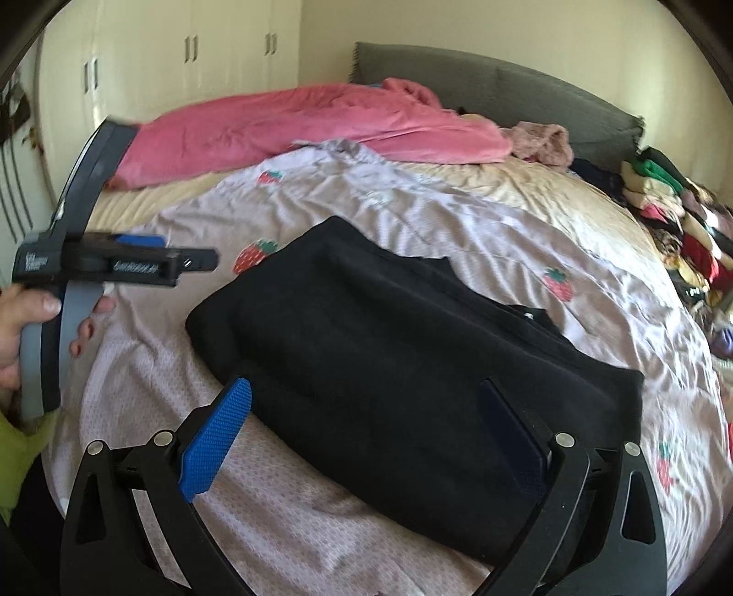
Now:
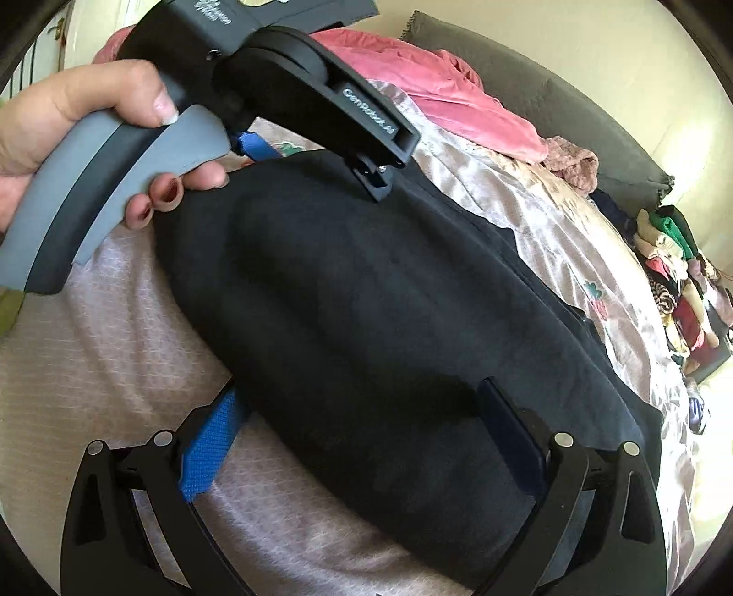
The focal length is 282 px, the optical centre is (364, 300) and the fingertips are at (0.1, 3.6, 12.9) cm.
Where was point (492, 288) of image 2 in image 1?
[408, 323]
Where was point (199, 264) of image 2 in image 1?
[219, 354]
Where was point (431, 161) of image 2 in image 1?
[380, 214]
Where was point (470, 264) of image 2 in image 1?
[390, 309]
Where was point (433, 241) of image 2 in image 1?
[360, 298]
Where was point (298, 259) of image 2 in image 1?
[270, 338]
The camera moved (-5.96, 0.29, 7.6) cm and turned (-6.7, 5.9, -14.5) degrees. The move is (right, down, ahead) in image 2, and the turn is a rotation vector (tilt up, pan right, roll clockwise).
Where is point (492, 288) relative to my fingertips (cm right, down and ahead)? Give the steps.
In image 1: (408, 323)
Lens distortion: small
Without the rotation = (408, 323) rotated by (6.7, -5.9, 14.5) degrees = (376, 297)
Shift in x = 376 - 492 = -116 px
Pixels from centre = 376 - 364 = 12 px
Depth = (focal length * move right - pixels from centre * move ahead) / shift = (282 * (-5.96) - 12 * 7.6) / (-116) = (-1680.72 - 91.2) / (-116) = -1771.92 / (-116) = 15.3 cm
Right of the camera ≈ 7.5 cm
Down from the camera ≈ -0.7 cm
Offset = (right, down, depth) - fingertips = (7.5, -0.7, 15.3) - (0.1, 3.6, 12.9) = (7.4, -4.3, 2.4) cm
Between the fingers? no
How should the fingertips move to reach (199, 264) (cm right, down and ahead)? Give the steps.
In image 1: (219, 354)
Lens distortion: too large to triangulate
Estimated depth ≈ 10.9 cm
Right of the camera ≈ -7.3 cm
Down from the camera ≈ -1.6 cm
Offset = (right, down, depth) - fingertips = (-7.3, -1.6, 10.9) - (0.1, 3.6, 12.9) = (-7.4, -5.2, -2.0) cm
Between the fingers? no
